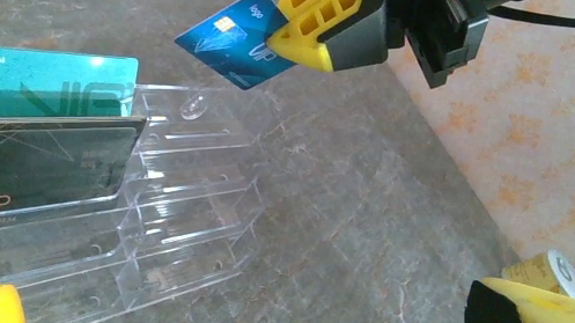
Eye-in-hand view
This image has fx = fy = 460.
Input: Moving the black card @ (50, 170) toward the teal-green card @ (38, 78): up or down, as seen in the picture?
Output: up
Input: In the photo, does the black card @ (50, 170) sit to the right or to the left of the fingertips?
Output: left
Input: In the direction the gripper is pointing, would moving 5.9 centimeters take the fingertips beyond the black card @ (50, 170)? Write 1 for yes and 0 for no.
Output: 0
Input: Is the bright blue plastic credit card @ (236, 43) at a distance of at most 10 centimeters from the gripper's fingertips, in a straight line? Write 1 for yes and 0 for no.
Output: 0
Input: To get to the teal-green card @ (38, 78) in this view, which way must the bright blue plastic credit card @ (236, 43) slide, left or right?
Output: left
